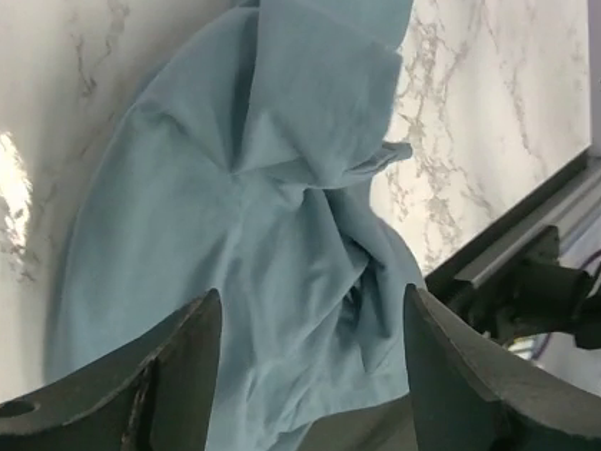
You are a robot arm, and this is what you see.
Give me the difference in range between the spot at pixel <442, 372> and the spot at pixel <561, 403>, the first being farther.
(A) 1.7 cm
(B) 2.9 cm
B
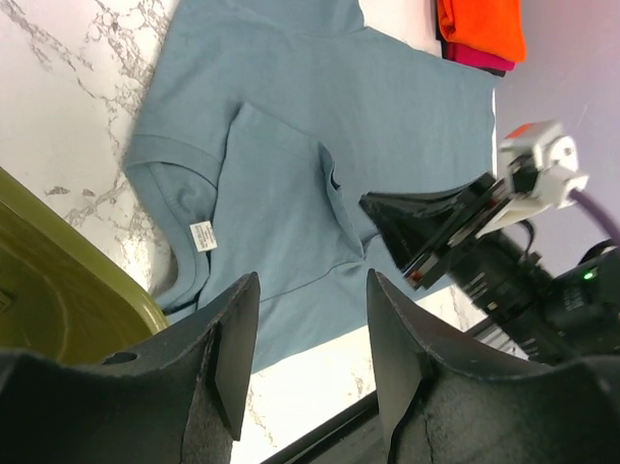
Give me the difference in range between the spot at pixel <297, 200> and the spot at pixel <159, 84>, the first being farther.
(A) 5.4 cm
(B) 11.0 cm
B
